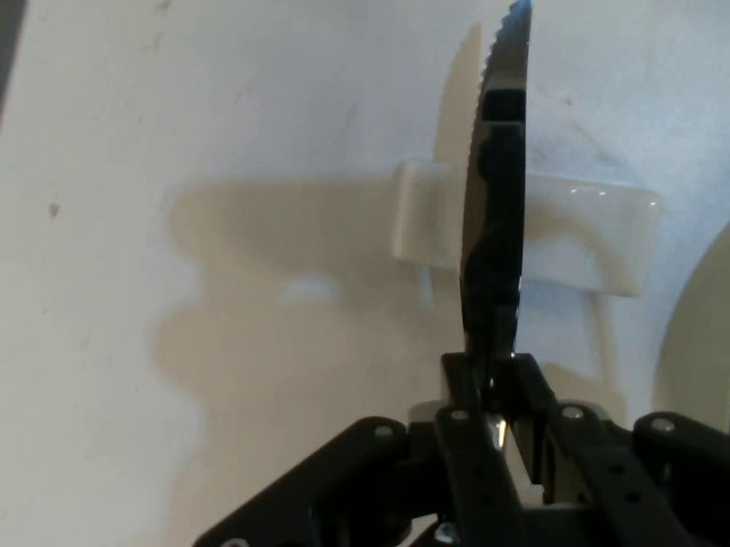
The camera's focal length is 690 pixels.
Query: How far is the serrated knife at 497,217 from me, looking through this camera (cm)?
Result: 15.6
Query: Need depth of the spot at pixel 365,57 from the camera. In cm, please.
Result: 21.6
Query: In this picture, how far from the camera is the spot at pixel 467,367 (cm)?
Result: 16.9
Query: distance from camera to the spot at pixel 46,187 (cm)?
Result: 23.5
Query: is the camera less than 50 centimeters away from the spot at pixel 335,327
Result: Yes
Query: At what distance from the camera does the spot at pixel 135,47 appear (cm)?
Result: 22.5
